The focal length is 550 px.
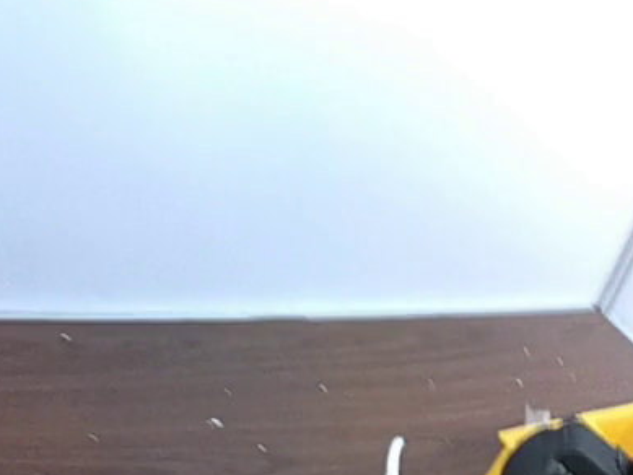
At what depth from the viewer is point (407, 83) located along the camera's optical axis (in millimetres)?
648

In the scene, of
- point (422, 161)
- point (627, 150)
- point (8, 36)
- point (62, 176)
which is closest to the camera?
point (8, 36)

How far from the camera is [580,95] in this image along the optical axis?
0.729 meters

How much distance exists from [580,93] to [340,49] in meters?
0.380

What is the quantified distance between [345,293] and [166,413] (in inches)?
13.14

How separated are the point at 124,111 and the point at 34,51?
0.121m

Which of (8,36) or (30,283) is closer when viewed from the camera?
(8,36)

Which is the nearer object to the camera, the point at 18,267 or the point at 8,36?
the point at 8,36

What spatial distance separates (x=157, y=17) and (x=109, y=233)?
0.834 feet

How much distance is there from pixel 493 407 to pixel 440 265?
0.245m

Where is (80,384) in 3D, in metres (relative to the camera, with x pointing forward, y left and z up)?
(0.536, 0.255, -0.150)

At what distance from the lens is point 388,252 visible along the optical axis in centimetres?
76.6

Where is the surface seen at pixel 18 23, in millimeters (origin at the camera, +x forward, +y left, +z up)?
(484, 310, 220)

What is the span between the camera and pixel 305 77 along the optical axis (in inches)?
23.97

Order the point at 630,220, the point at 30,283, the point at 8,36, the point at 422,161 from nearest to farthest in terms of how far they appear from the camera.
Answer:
1. the point at 8,36
2. the point at 30,283
3. the point at 422,161
4. the point at 630,220

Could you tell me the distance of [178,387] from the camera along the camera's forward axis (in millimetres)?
564

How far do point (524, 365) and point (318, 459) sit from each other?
36.7cm

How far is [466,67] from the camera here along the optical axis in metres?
0.659

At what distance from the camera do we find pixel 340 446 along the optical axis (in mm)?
537

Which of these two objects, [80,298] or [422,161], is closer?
[80,298]

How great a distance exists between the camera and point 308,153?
25.94 inches

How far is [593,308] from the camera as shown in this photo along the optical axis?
937 millimetres

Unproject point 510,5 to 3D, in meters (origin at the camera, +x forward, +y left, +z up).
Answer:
(0.630, -0.238, 0.302)
